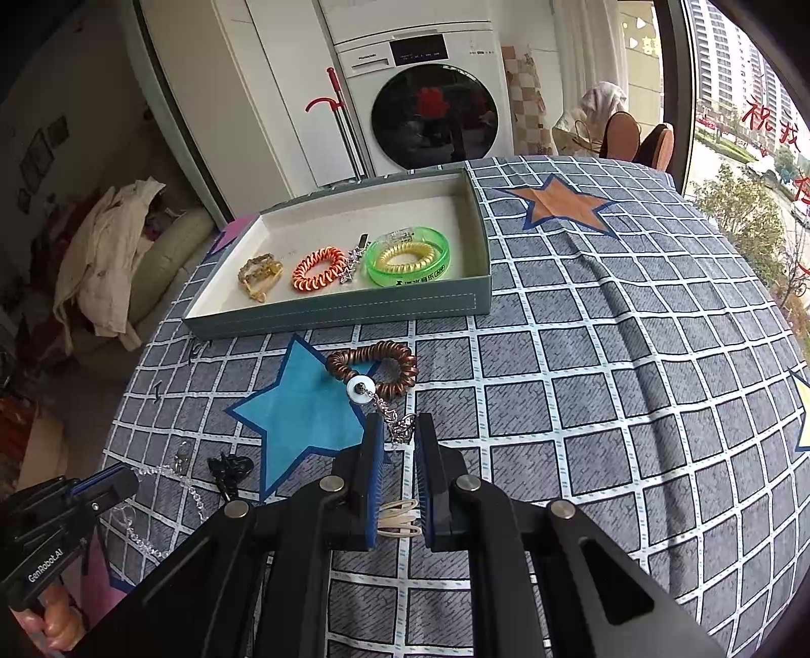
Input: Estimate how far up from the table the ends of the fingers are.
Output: The tips are 4.6 centimetres up.
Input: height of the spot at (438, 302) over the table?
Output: It's 1.7 centimetres up.
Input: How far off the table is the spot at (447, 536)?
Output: Its height is 9.2 centimetres.
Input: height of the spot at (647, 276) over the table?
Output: It's 0.0 centimetres up.
